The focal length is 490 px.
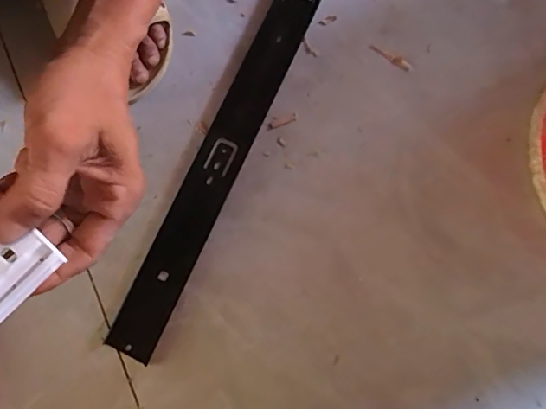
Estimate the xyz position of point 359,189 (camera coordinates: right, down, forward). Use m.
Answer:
(0.081, -0.016, 0.490)

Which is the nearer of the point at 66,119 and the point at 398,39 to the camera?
the point at 66,119

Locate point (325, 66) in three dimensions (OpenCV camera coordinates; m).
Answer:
(0.052, -0.140, 0.493)

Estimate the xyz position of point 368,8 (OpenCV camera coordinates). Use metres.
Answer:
(0.098, -0.204, 0.507)

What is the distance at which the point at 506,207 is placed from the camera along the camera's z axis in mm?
507

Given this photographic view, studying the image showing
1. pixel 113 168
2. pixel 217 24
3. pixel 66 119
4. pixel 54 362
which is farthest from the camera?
pixel 217 24

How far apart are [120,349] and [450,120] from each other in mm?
385

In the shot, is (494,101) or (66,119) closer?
(66,119)

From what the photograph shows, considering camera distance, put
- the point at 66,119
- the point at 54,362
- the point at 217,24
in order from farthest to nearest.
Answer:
the point at 217,24, the point at 54,362, the point at 66,119

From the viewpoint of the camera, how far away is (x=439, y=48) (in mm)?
518

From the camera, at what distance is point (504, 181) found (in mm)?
512

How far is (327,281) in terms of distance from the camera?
47.2cm

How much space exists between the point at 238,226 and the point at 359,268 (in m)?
0.12

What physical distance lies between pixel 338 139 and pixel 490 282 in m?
0.18

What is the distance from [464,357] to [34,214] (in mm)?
403

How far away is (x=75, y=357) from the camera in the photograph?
1.428ft

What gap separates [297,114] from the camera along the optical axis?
484mm

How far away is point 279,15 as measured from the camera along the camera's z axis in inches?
19.36

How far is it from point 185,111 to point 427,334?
0.30 metres

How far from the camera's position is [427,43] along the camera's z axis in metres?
0.52

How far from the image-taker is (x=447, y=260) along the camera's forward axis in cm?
48.9

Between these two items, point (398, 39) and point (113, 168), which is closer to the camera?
point (113, 168)

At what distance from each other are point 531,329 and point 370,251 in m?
0.16
